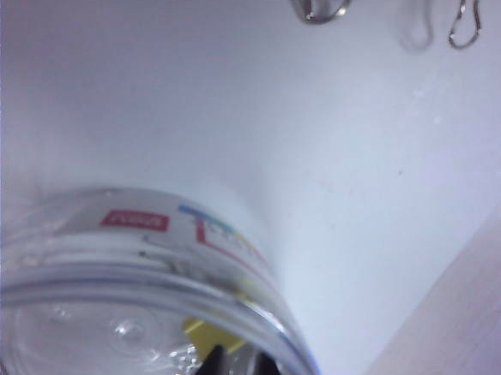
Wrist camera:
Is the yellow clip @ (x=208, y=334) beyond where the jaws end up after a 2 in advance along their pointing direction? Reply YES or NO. NO
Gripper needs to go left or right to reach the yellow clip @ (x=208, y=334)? I'd say left.
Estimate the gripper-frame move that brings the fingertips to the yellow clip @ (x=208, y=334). Shift 0.6 in left, 1.0 in down and 1.2 in forward.
